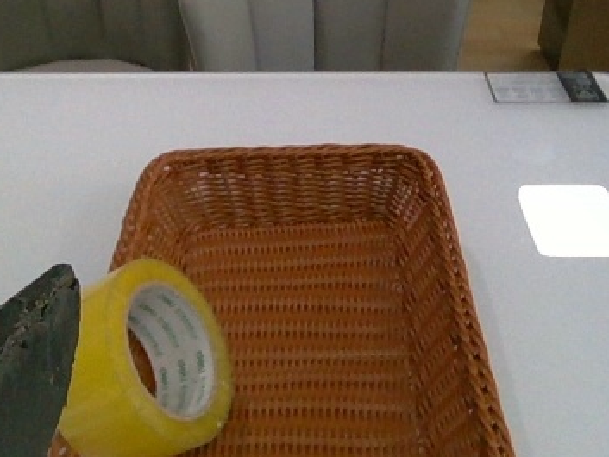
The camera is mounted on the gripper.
How much left-right adjustment before the fingers are lined up with the basket @ column 366, row 428? right by 2.9 cm
I need to point straight at the tape @ column 121, row 426. How much left/right, how much up/down? left by 10.4 cm / down by 23.6 cm
How much more must the gripper move forward for its fingers to be level with the basket @ column 366, row 428? 20.3 cm
